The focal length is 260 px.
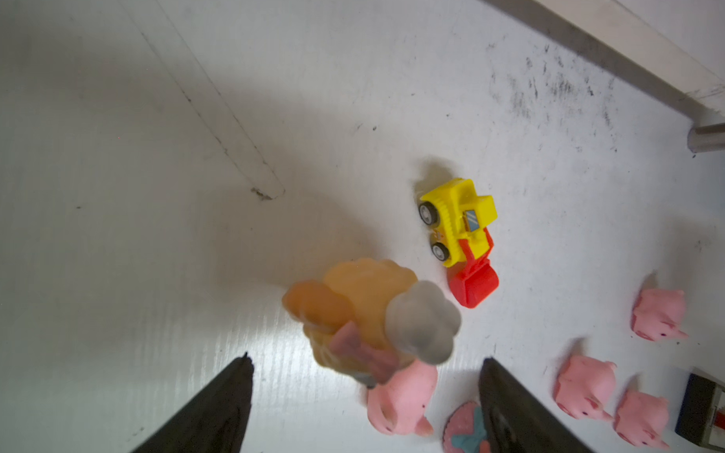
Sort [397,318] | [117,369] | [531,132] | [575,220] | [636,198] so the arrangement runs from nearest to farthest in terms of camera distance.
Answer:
[397,318] → [117,369] → [531,132] → [575,220] → [636,198]

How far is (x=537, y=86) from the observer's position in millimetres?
181

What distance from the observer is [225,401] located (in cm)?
7.9

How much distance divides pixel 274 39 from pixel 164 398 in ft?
0.516

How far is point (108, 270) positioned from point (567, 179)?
0.280 meters

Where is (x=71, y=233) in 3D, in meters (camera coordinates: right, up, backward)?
(-0.110, -0.002, -0.101)

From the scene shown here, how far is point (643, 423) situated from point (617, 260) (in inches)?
5.37

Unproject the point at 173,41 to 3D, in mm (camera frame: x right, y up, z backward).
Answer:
(-77, 71, -108)

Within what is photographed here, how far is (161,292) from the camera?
0.113 metres

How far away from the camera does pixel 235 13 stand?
0.375ft

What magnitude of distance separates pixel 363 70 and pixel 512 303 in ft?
0.573

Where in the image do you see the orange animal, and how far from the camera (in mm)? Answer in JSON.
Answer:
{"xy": [357, 306], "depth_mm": 88}

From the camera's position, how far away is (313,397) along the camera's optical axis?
0.140 meters

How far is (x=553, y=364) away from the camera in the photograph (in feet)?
0.689

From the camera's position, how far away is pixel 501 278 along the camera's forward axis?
0.600ft

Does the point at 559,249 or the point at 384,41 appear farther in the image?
the point at 559,249

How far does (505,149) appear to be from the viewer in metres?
0.175

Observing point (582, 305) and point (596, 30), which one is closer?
point (596, 30)
